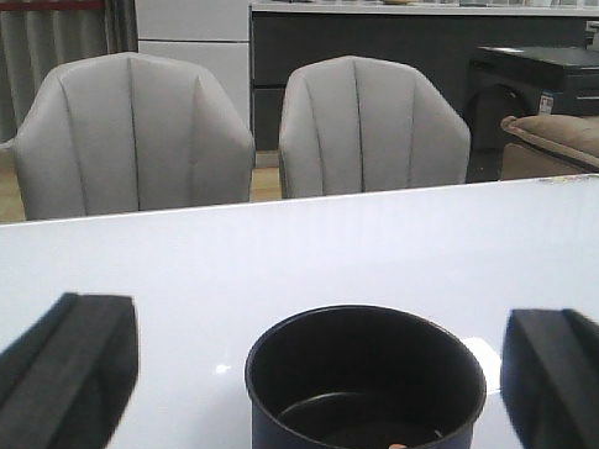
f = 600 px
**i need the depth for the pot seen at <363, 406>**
52.2 cm

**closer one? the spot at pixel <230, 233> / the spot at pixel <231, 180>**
the spot at pixel <230, 233>

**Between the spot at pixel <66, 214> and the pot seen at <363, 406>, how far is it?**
93.6 cm

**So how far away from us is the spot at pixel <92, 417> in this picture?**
8.7 cm

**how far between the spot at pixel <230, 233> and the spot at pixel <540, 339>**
78.2 cm

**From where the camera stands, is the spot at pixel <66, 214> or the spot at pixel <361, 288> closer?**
the spot at pixel <361, 288>

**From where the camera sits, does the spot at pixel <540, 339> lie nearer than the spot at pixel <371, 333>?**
yes

